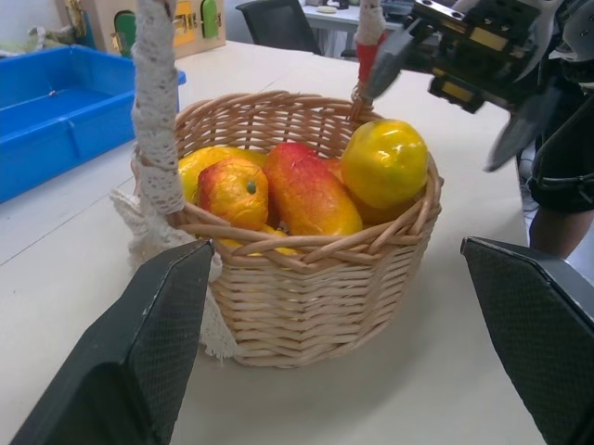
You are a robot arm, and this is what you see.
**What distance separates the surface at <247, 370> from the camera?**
Roughly 222 millimeters.

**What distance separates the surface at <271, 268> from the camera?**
Roughly 166 millimeters.

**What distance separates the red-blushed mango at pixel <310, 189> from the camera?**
Roughly 232 millimeters.

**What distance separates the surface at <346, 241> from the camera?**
Roughly 162 millimeters.

